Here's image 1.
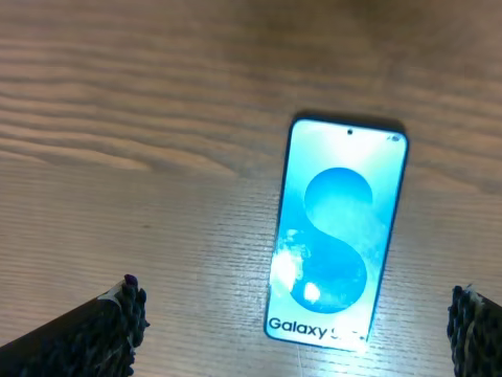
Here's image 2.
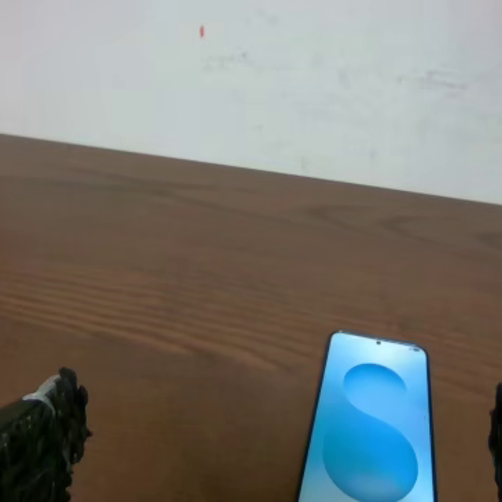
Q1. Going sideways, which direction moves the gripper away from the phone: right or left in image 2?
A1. left

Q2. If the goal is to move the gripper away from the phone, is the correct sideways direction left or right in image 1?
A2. left

